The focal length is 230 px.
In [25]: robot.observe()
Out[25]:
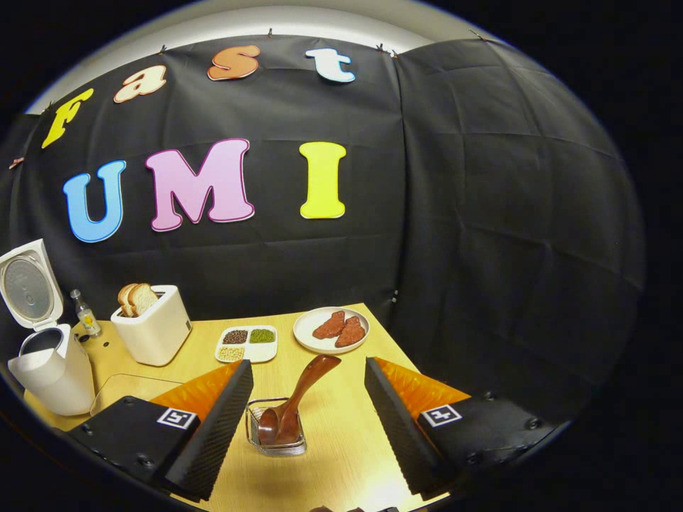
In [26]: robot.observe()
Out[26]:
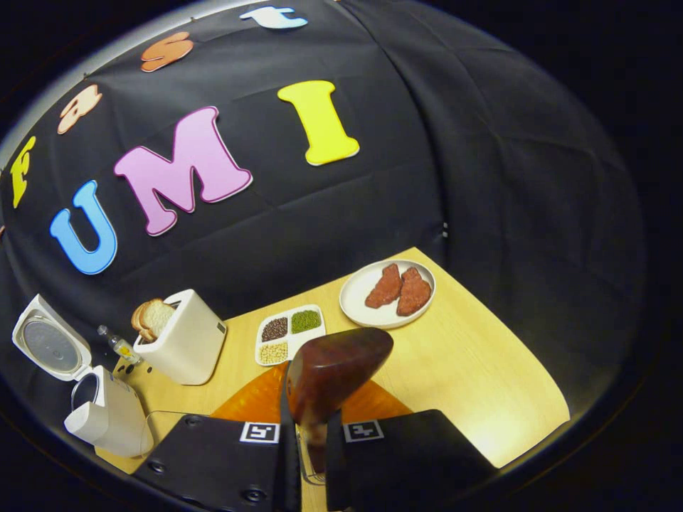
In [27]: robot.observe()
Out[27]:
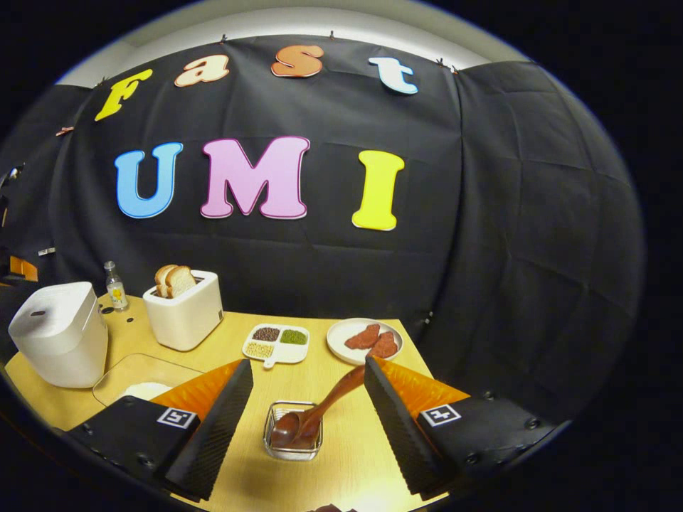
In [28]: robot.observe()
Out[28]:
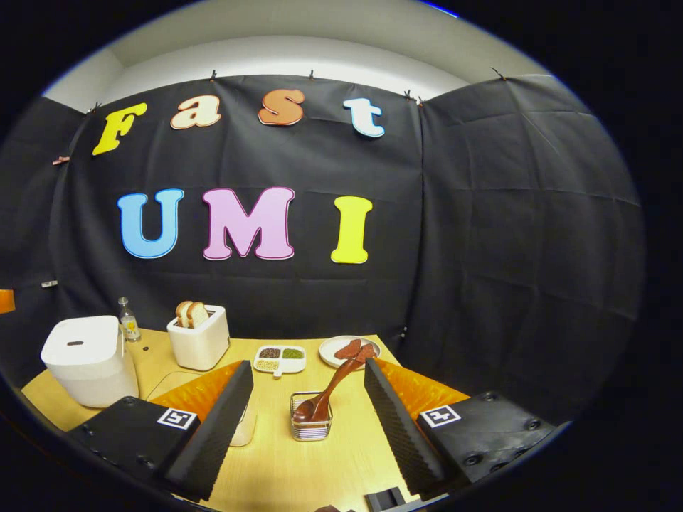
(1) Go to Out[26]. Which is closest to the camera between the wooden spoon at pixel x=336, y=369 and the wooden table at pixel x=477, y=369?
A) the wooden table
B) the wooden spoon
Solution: B
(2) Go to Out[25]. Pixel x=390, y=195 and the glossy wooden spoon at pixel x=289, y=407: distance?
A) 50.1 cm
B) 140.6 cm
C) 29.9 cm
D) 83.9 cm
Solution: D
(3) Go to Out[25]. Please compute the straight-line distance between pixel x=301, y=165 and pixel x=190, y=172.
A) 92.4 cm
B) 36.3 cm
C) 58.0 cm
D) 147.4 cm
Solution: B
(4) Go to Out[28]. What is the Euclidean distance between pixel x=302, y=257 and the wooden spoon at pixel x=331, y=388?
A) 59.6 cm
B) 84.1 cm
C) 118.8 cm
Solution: A
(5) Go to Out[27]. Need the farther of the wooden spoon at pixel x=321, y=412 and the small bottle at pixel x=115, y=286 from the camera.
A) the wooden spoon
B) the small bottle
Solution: B
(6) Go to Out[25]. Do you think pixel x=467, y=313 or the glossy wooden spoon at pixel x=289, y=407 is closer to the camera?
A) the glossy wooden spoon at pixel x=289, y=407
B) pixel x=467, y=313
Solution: A
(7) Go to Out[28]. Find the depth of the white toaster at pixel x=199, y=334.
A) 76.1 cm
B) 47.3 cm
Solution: B
